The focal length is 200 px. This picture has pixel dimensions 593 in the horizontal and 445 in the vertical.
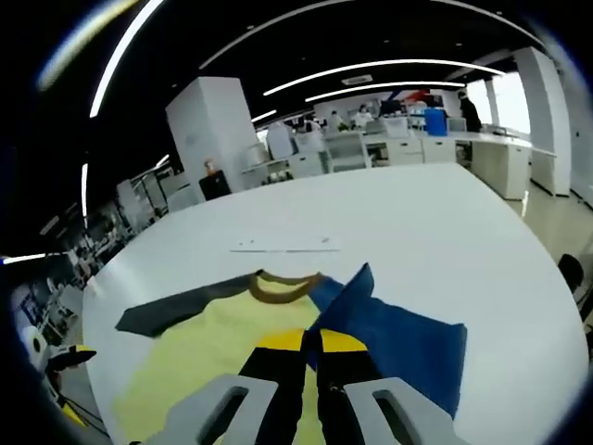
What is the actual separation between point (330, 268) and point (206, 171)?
303.5 cm

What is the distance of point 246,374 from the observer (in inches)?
2.41

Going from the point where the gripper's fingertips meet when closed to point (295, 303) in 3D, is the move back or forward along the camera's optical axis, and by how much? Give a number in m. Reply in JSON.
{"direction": "forward", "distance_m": 0.151}

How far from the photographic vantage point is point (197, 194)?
9.490 feet

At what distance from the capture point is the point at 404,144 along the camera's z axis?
1.712 m

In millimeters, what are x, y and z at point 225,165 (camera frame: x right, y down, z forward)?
(-1177, -1060, 2539)

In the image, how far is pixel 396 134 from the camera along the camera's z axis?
68.69 inches

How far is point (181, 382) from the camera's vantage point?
0.181 metres

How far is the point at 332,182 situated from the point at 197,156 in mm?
2764

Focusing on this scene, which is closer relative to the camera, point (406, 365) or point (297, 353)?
point (297, 353)

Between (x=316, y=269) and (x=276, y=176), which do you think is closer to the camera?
(x=316, y=269)

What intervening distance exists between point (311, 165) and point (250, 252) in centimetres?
196.5

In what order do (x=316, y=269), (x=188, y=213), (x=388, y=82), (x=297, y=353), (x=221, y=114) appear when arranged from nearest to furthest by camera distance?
(x=297, y=353) → (x=316, y=269) → (x=188, y=213) → (x=221, y=114) → (x=388, y=82)

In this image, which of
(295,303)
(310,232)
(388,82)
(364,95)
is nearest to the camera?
(295,303)

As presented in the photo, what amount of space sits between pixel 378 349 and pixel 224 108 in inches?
133.42

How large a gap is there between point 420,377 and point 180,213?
1.658m

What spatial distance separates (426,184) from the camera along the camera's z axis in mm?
524

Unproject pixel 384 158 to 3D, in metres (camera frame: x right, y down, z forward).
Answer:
(0.921, -0.949, 2.082)

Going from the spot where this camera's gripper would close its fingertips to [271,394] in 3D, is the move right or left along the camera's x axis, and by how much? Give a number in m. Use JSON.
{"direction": "left", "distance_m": 0.023}

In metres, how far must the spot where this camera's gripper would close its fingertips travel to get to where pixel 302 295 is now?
0.167

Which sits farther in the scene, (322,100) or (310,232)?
(322,100)

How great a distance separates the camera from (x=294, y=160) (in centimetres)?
224.1

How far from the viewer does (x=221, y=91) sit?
228.7cm

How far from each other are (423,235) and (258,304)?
0.324m

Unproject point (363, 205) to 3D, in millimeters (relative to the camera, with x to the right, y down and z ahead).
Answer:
(154, -90, 513)

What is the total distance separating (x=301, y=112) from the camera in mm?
5511

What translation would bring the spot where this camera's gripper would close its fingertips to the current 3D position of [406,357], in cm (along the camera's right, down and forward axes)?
(9.4, 7.1, 3.4)
